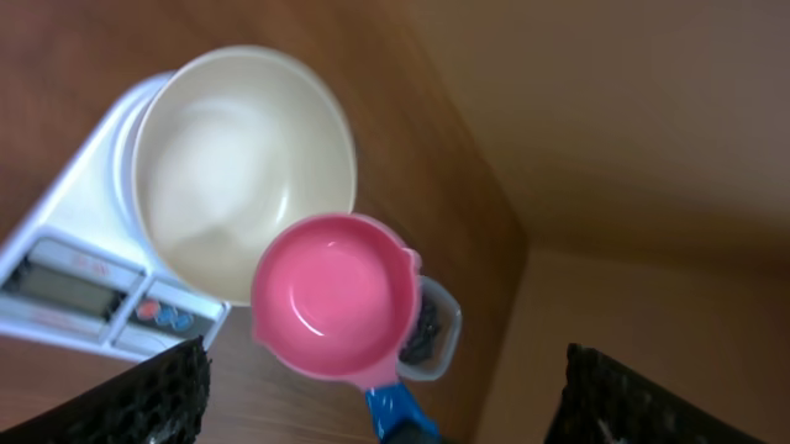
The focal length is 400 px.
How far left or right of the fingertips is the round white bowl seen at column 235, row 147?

Looks like 12.5 centimetres to the left.

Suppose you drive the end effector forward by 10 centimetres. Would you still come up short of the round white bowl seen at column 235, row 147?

yes

